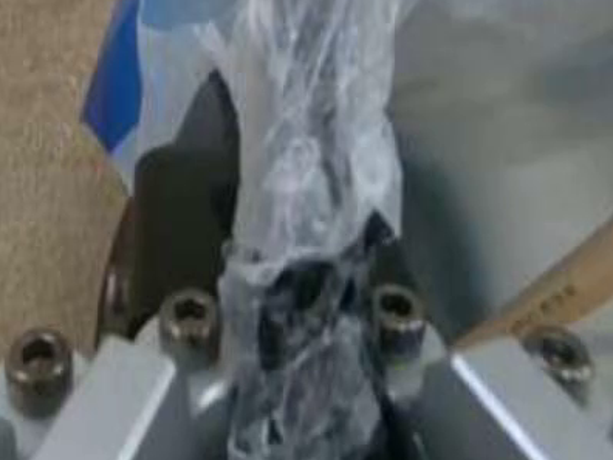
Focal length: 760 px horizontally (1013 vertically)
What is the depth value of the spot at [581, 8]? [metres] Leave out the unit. 0.231
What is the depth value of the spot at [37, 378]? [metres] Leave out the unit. 0.093
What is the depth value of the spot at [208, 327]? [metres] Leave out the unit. 0.100
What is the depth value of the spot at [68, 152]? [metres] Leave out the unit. 0.400
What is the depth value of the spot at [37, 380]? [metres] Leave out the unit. 0.092
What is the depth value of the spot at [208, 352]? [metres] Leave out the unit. 0.100
